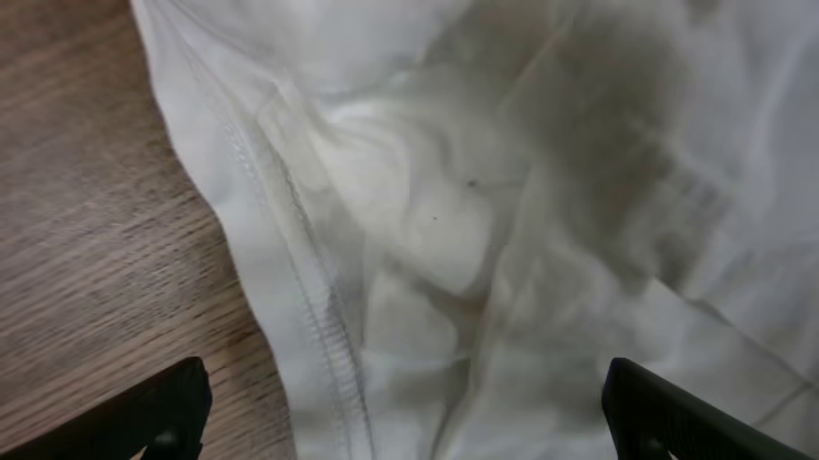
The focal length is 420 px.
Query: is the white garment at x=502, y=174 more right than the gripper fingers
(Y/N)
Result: Y
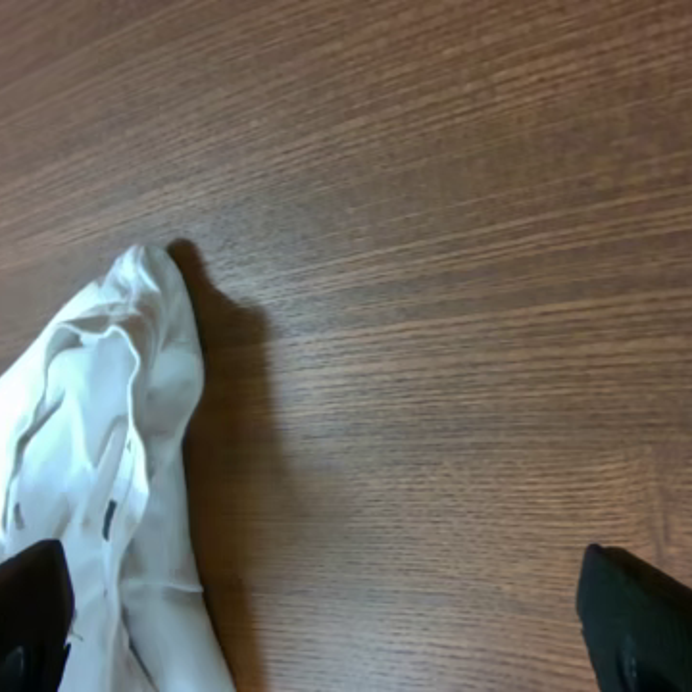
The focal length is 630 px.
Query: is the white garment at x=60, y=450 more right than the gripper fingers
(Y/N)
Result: N
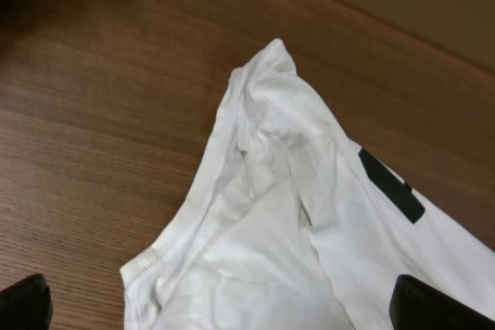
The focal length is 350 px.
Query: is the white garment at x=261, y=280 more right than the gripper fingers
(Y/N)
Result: Y
